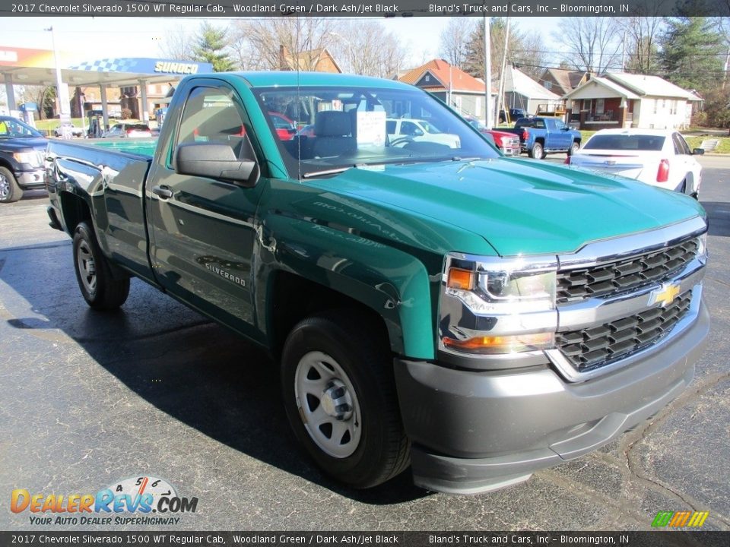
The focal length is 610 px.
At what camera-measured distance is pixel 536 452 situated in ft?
7.72

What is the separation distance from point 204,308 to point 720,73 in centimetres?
8053

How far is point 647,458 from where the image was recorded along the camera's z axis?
126 inches

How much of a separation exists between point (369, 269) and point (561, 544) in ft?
4.66

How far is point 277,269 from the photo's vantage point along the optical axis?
2.98m

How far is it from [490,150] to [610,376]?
1.97 m

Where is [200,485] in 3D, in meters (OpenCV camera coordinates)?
(-0.81, 1.04, 3.01)

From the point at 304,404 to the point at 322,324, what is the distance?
0.53 meters

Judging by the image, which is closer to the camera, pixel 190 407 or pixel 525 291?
pixel 525 291

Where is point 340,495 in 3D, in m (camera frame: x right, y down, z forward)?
(-0.12, 1.06, 2.92)

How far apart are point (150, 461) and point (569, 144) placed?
29.8m

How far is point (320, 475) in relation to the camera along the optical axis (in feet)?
10.1

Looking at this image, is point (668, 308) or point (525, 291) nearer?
point (525, 291)

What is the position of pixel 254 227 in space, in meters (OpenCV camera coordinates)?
(-0.57, -0.24, 3.14)

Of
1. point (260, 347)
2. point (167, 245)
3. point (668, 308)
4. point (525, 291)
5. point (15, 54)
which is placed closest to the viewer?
point (525, 291)

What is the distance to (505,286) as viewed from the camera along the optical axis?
7.22 feet

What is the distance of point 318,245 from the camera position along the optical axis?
2.71 metres

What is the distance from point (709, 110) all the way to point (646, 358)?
226 feet

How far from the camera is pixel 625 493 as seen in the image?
2.91 metres

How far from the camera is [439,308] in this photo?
2.25 meters

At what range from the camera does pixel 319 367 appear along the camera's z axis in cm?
288

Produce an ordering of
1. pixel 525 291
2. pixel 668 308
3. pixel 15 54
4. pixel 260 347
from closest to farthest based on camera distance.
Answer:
pixel 525 291 < pixel 668 308 < pixel 260 347 < pixel 15 54

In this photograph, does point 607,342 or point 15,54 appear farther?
point 15,54
